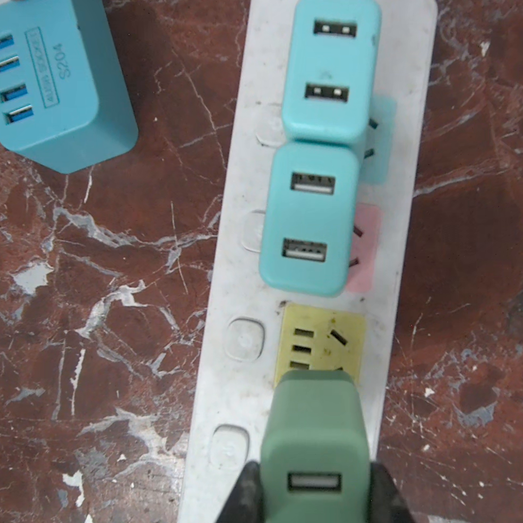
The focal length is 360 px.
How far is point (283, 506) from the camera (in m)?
0.082
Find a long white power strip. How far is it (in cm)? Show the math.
Pixel: (247, 306)
Edge pixels: (212, 278), (396, 304)
Size in pixels = sqrt((396 - 212)^2 + (304 - 278)^2) = 186 px
Physical size ≈ 7.7 cm
Depth = focal length * physical size / size in pixels = 360 * 7.7 / 186 = 14.9 cm
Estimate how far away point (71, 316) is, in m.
0.187
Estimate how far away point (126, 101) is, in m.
0.182
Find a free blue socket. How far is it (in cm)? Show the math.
Pixel: (314, 173)
Edge pixels: (300, 292), (320, 143)
Size in pixels = sqrt((320 - 300)^2 + (292 - 143)^2) = 150 px
Physical size ≈ 4.0 cm
Depth = focal length * physical size / size in pixels = 360 * 4.0 / 150 = 9.6 cm
